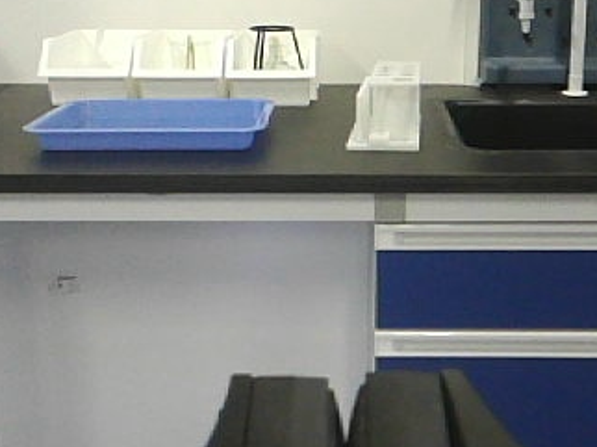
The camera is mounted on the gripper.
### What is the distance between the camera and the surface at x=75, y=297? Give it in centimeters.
The estimated depth of the surface at x=75, y=297 from the camera is 160.4 centimeters.

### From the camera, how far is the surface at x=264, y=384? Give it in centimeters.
The surface at x=264, y=384 lies at roughly 11.1 centimeters from the camera.

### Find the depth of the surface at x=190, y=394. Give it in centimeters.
Measured from the camera, the surface at x=190, y=394 is 164.5 centimeters away.

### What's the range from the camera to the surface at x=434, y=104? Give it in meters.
The distance from the camera to the surface at x=434, y=104 is 1.568 meters.

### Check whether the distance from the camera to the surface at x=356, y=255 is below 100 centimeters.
no

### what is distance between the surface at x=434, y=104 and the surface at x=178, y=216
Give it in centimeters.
The surface at x=434, y=104 and the surface at x=178, y=216 are 59.4 centimeters apart.

